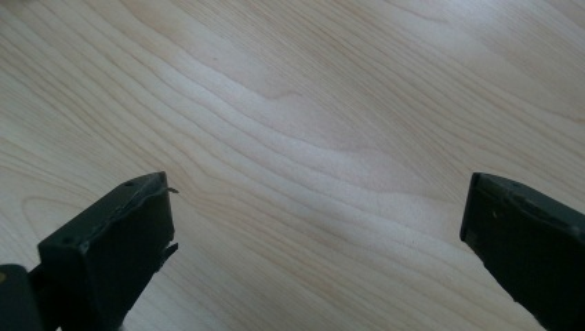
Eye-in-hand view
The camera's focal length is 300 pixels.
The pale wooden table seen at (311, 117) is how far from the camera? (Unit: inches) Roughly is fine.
Roughly 7in from the viewpoint.

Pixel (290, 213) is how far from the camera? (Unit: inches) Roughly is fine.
Roughly 6in from the viewpoint.

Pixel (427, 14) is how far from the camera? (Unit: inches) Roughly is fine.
Roughly 7in from the viewpoint.

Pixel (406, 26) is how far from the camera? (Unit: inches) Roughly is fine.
Roughly 7in from the viewpoint.

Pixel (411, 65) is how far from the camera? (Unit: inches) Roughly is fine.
Roughly 7in from the viewpoint.

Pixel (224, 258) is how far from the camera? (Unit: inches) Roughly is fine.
Roughly 6in from the viewpoint.

